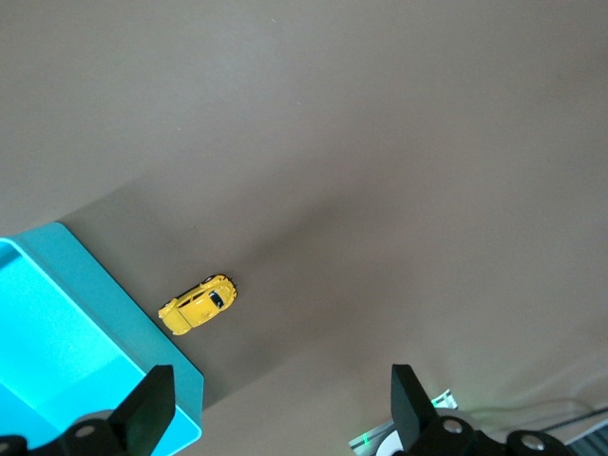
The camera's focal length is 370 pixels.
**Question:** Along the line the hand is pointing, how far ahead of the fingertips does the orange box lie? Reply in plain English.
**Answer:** The camera can't see the orange box from here.

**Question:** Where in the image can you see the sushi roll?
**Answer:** I don't see any sushi roll in this image.

